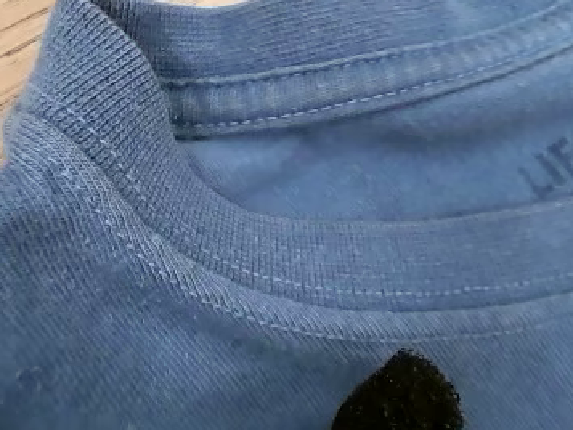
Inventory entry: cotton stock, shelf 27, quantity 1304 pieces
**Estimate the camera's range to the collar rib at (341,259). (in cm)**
9.1

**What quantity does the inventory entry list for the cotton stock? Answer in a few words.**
1304 pieces

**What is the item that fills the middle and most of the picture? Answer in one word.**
Shirt

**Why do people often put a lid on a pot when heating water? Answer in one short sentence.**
A lid traps heat so the water boils faster.

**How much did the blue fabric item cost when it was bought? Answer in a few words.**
Can't tell from the photo

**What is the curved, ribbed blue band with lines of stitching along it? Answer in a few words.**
A neckline collar

